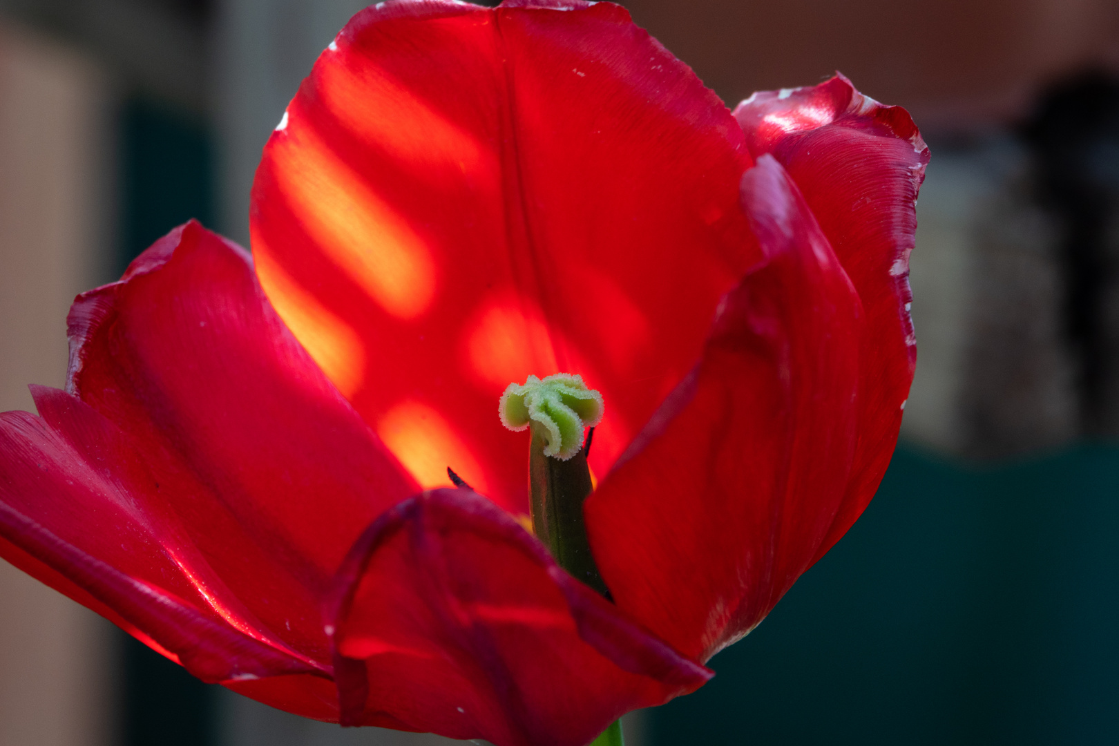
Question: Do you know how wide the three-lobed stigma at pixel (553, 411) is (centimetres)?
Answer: about 1.1cm

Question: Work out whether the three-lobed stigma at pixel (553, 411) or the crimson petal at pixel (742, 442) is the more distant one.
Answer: the three-lobed stigma

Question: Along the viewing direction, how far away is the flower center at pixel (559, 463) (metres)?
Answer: about 0.169m

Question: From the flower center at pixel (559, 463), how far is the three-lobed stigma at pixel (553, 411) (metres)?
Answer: about 0.006m

